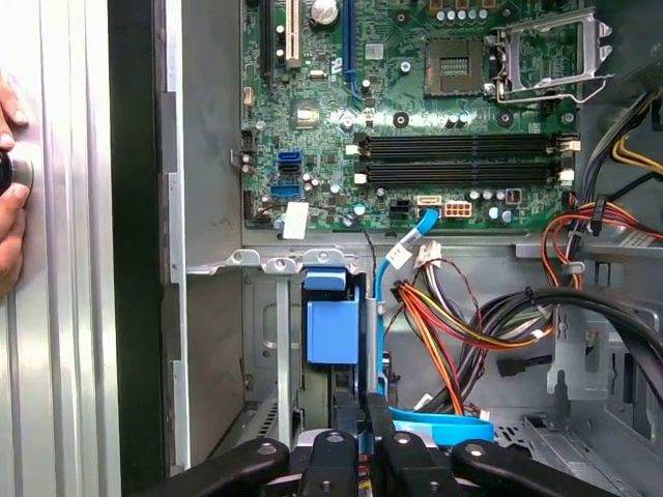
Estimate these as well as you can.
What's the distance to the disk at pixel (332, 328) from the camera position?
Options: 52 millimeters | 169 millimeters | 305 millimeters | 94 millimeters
169 millimeters
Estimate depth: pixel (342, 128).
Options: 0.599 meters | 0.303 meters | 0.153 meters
0.303 meters
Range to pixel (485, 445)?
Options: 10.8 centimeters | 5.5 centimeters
10.8 centimeters
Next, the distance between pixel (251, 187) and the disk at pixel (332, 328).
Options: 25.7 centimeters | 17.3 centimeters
17.3 centimeters
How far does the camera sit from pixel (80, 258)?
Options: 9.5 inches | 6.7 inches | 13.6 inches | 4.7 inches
13.6 inches
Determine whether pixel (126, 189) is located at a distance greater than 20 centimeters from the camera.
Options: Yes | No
No
